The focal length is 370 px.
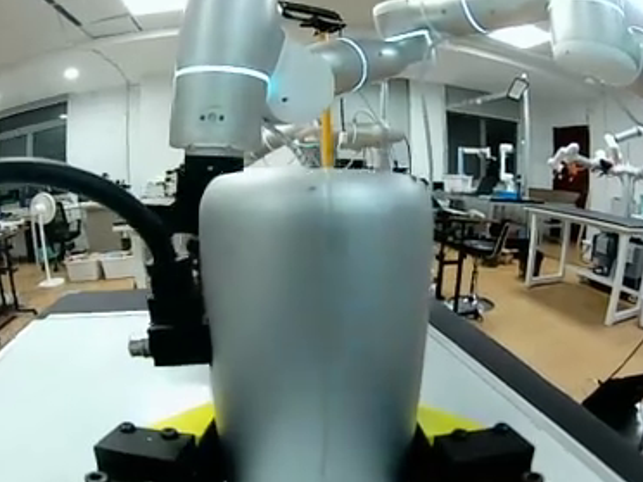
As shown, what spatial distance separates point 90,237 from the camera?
139.76 inches

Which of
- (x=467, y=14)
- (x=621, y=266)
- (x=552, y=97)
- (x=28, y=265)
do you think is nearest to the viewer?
(x=467, y=14)

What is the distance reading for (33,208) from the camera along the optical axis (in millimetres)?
3006

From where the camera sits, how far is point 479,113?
540.6cm

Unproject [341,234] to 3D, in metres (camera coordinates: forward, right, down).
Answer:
(0.068, 0.004, -0.001)

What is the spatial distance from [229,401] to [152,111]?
542.3 cm

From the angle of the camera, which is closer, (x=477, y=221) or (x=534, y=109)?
(x=477, y=221)

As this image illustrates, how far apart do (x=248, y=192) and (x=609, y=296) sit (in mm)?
3888

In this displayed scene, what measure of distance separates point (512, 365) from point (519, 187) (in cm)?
437.1

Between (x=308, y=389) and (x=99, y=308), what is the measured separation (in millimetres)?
578

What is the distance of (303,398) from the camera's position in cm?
7.1

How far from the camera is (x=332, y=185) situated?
0.227 feet

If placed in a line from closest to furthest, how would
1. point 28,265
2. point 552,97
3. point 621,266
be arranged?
point 621,266, point 28,265, point 552,97

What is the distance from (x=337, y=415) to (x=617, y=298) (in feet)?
9.68

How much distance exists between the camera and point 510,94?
380.5cm

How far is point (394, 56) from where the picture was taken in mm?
612

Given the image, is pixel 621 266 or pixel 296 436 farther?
pixel 621 266

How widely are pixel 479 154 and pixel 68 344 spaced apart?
18.732ft

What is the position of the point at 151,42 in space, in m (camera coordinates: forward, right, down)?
(3.291, -1.851, -2.240)

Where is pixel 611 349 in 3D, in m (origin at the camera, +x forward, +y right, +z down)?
(1.725, 1.872, 0.650)

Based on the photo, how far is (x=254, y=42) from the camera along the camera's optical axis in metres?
0.32

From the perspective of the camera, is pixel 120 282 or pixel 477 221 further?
pixel 120 282

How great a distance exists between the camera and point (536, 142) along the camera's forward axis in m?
5.31
